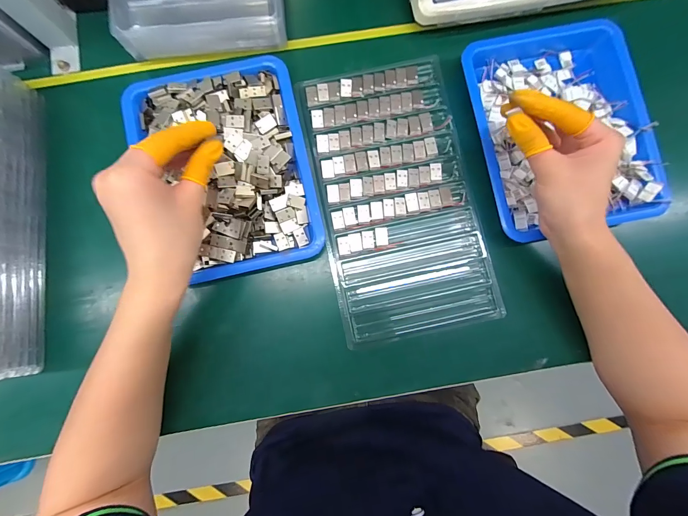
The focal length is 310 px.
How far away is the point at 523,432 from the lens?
1023 millimetres

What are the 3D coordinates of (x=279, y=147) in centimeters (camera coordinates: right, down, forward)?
(-6.4, -11.0, 31.1)

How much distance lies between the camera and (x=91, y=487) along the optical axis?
9.46 inches

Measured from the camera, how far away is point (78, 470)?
241 mm

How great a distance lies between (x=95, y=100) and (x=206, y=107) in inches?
6.67

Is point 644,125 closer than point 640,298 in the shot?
No

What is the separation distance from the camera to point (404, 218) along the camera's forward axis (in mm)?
330

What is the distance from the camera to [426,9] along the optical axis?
0.322 metres

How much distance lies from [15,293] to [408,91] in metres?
0.444

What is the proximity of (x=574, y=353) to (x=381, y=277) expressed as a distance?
21.2cm

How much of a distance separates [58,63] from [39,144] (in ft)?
0.305

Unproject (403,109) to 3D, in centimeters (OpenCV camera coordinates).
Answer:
(6.5, -16.2, 34.1)

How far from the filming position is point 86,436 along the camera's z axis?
0.243m

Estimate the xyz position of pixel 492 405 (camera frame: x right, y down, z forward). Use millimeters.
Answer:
(508, 504, 1068)

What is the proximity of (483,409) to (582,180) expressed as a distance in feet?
3.493

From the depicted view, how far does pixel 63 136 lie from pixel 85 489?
352 millimetres

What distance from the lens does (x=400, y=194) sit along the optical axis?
0.330 m

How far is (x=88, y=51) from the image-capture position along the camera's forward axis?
0.357m

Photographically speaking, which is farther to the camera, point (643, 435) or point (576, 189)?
point (643, 435)

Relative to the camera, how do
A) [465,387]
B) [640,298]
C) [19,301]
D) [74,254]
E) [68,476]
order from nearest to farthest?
[68,476] < [640,298] < [19,301] < [74,254] < [465,387]

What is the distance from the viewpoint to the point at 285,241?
323 mm

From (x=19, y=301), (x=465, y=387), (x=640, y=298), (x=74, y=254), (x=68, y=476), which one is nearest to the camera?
(x=68, y=476)
